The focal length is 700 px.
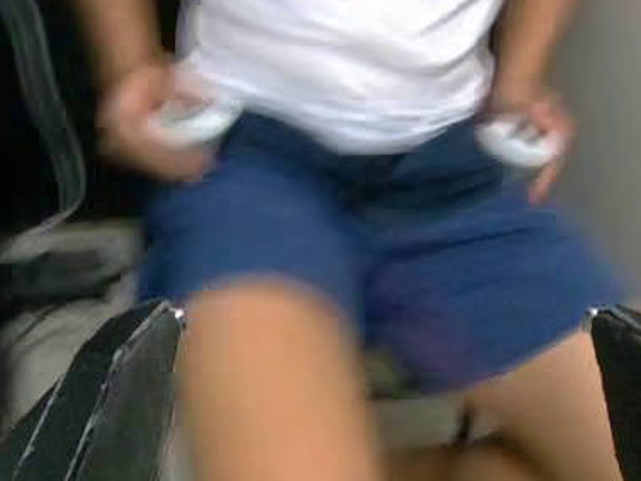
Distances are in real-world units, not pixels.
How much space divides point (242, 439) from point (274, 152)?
0.832 ft

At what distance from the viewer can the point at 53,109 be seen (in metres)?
0.921

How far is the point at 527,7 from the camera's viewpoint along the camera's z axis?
0.700m

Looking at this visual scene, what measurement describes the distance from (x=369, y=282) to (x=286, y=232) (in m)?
0.106

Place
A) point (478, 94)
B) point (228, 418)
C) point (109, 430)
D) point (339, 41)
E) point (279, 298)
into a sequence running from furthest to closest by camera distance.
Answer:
point (478, 94) > point (339, 41) > point (279, 298) > point (228, 418) > point (109, 430)

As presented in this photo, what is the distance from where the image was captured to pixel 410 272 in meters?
0.591

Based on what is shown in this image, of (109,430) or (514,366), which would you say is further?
(514,366)

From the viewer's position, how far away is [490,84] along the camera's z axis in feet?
2.195

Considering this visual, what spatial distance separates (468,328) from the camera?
0.564m

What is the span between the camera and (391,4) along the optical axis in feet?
1.760

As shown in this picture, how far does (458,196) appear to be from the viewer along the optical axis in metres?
0.599

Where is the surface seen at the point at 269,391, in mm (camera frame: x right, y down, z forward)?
(-30, 92, 427)

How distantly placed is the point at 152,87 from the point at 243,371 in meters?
0.250

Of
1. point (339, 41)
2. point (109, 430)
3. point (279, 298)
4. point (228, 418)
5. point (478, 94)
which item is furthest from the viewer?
point (478, 94)

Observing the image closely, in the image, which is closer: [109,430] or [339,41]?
[109,430]

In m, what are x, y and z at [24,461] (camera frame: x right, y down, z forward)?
(-0.031, 0.023, 0.074)

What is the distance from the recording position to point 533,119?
63.8 cm

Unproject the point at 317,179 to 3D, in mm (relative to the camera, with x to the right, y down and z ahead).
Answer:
(-2, -52, 583)

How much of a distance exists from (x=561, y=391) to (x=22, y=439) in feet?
1.691

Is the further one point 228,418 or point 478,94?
point 478,94

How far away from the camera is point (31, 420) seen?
0.261ft

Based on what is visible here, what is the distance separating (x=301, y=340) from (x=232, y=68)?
0.816 feet

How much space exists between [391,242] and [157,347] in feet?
1.643
